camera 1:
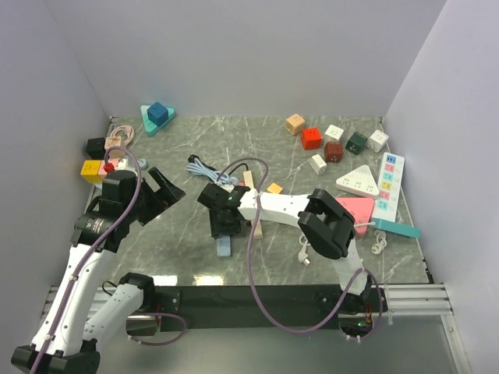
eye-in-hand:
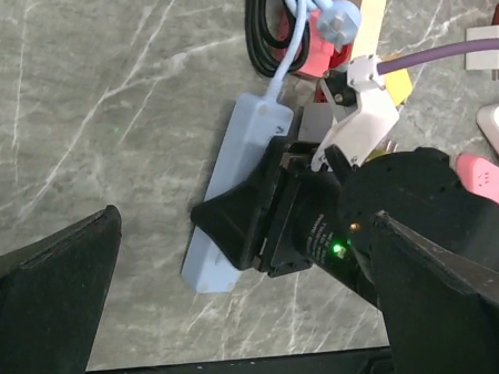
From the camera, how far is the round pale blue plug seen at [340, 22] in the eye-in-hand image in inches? It's about 13.9 inches away.
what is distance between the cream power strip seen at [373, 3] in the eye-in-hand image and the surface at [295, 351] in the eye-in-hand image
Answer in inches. ~14.8 inches
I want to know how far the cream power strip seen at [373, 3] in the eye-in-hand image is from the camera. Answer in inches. That's 15.7 inches.
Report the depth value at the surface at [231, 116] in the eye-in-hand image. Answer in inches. Its depth is about 15.3 inches.
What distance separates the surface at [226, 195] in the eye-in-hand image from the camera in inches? About 13.2 inches from the camera.
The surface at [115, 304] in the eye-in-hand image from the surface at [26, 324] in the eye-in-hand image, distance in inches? roughly 11.1 inches
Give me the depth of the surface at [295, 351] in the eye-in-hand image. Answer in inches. Its depth is about 19.4 inches.
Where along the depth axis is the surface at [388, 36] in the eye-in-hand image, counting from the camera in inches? It's about 19.2 inches away.
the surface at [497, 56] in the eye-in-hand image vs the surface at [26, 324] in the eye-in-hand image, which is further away The surface at [497, 56] in the eye-in-hand image, I'd say.
